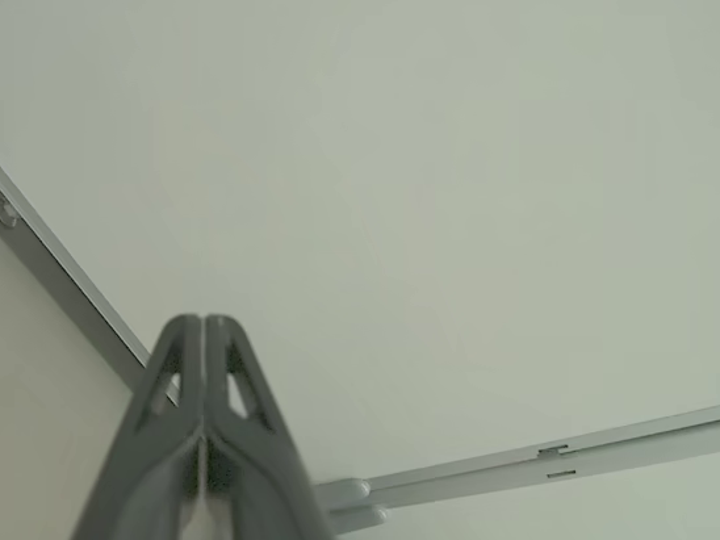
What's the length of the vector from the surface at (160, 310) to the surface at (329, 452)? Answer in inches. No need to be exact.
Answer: Approximately 13 in
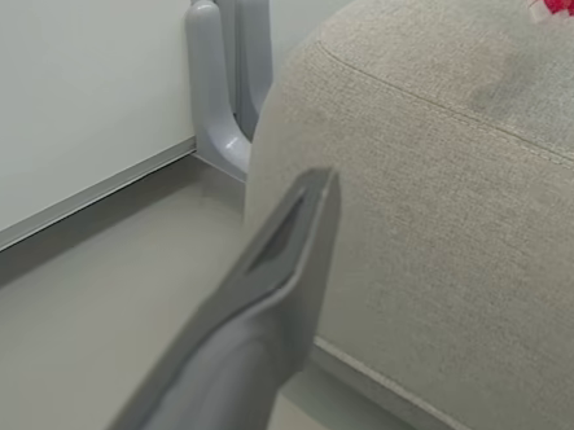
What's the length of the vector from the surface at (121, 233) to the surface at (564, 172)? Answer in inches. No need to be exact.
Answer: Approximately 21 in
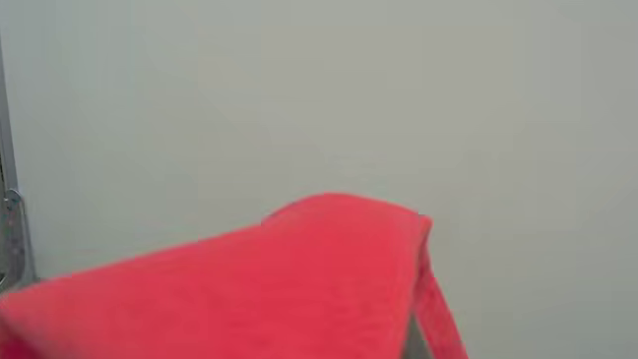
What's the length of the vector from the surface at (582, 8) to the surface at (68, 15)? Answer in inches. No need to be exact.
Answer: Approximately 24 in
